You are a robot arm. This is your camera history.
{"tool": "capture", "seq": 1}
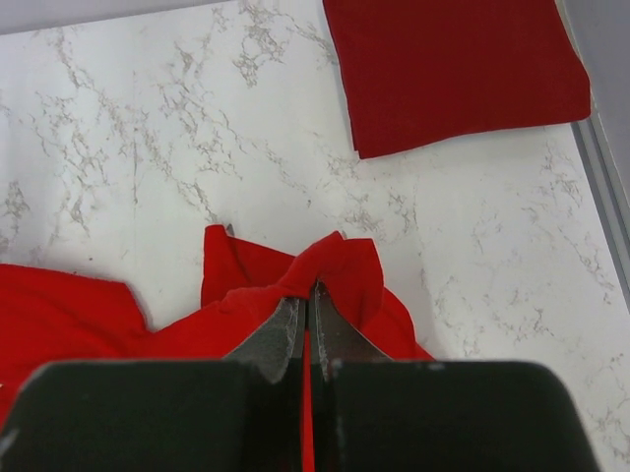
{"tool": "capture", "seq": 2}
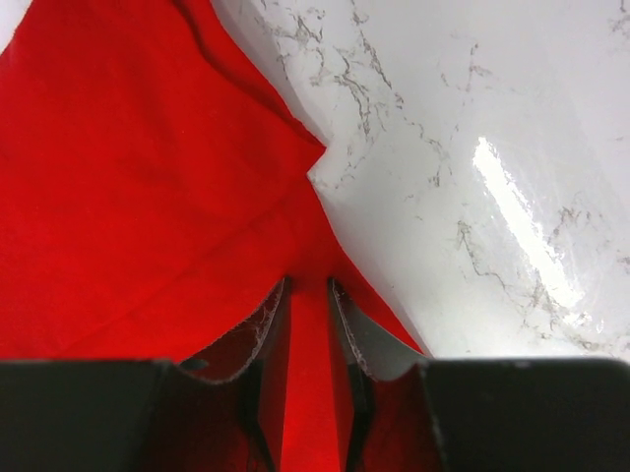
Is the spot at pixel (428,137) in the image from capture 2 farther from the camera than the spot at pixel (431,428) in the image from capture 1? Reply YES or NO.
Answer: YES
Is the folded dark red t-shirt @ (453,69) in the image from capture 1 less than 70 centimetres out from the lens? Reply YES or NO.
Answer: YES
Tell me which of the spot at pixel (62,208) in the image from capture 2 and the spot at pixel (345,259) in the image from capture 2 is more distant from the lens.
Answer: spot at pixel (62,208) in the image from capture 2
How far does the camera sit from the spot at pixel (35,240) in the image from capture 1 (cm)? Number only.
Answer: 44.8
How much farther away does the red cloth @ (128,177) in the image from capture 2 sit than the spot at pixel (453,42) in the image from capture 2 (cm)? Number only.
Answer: 4.2
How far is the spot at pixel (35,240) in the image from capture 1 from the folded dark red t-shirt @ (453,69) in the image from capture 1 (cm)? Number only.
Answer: 50.9
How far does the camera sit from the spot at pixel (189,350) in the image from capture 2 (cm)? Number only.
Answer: 17.9
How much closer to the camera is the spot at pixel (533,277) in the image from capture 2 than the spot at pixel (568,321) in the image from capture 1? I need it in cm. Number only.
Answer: 26.1
